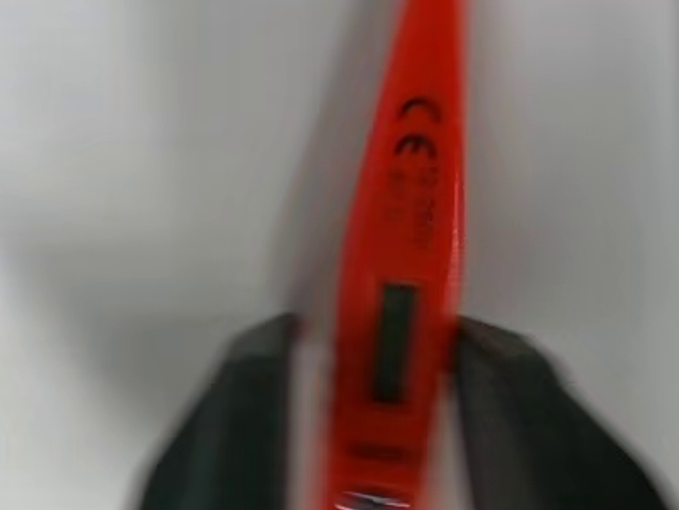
In the actual world, the spot at pixel (362, 184) is how far from the spot at pixel (668, 139) in meters? -> 0.044
What's the depth of the spot at pixel (205, 166) in this frame in meters? -> 0.094
The spot at pixel (644, 303) closer than 0.07 m to the lens? True or false? -> False.
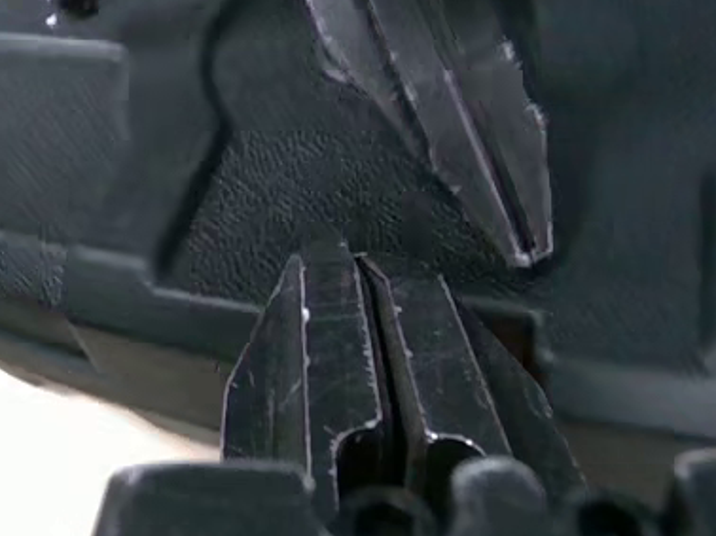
In the actual world, the spot at pixel (55, 129) is how far from the spot at pixel (33, 154) in meters? -> 0.007
What's the depth of the spot at pixel (518, 436) in this frame in meters? -> 0.067
The spot at pixel (491, 99) closer than 0.2 m to the lens? True or false? -> True.
